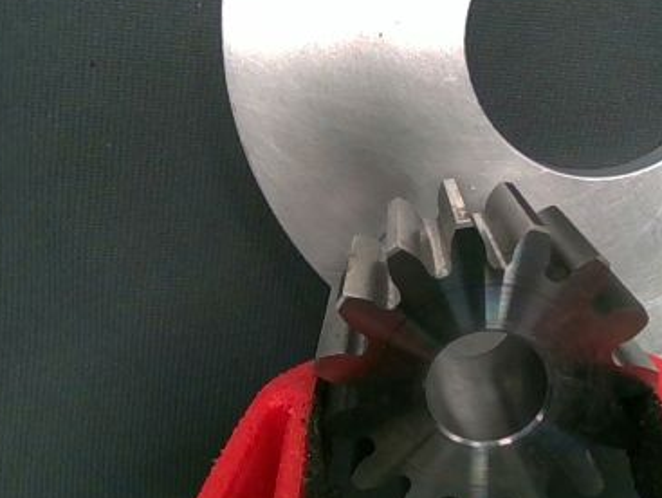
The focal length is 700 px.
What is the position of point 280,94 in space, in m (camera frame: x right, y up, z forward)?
(-0.008, 0.026, 0.120)

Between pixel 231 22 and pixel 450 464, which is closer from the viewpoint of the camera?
pixel 450 464

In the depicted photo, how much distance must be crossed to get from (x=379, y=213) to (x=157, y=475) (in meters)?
0.07

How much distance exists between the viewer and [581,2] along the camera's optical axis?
0.12 meters

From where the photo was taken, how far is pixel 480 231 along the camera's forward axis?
84 mm

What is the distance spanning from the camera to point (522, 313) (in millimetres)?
80

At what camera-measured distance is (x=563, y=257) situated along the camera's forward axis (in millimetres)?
81

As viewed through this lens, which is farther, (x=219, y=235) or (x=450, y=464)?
(x=219, y=235)

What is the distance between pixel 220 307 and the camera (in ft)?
0.46

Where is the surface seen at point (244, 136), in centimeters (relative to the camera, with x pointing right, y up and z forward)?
(-1.5, 2.0, 12.2)

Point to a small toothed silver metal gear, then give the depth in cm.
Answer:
(482, 356), 9.0 cm

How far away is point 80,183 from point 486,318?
85 mm

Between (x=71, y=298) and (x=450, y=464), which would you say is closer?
(x=450, y=464)

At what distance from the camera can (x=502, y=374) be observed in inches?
3.45

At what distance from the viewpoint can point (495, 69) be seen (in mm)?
122

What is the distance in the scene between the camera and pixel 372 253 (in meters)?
0.09

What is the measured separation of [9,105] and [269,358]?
0.07 m

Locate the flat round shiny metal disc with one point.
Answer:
[370, 78]

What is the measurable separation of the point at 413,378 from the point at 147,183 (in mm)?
71
